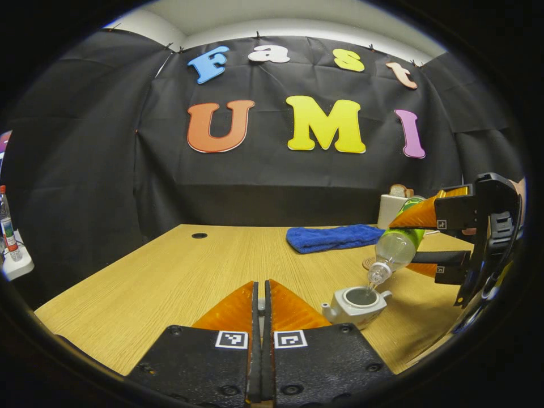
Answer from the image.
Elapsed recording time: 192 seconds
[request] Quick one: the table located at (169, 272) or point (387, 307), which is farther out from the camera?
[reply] The table located at (169, 272)
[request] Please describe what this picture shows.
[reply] Robotic grippers are at work over a wooden table, one of them tilting a bottle over a small teapot, with a dark backdrop bearing colourful letters behind.
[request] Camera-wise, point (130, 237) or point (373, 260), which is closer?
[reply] Point (373, 260)
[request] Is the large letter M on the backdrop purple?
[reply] No, it is yellow.
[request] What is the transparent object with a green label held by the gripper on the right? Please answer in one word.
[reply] Bottle
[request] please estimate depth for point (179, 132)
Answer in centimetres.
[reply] 67.5 cm
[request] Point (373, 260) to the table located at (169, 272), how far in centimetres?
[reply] 46.1 cm
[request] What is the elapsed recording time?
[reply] The elapsed recording time is 192 seconds.
